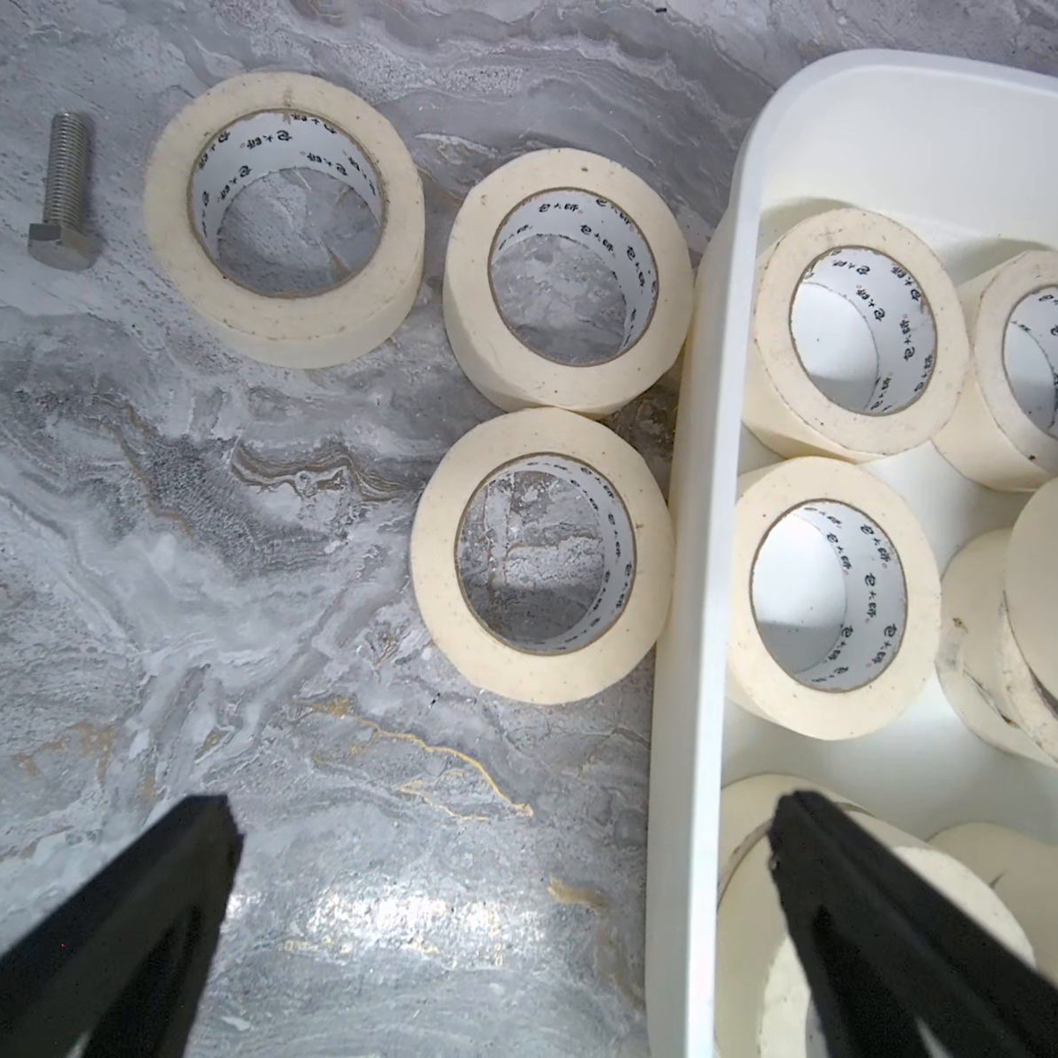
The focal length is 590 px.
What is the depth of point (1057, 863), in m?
0.257
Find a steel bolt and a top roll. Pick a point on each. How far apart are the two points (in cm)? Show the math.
Steel bolt: at (61, 244), depth ~ 24.8 cm
Top roll: at (266, 122), depth ~ 25.9 cm
Gap across the image ~ 9.8 cm
Depth gap = 25.9 - 24.8 = 1.1 cm
Straight-line distance = sqrt(gap across the image**2 + depth gap**2) = sqrt(9.8**2 + 1.1**2) = 9.9 cm
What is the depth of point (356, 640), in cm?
26.7
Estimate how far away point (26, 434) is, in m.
0.255
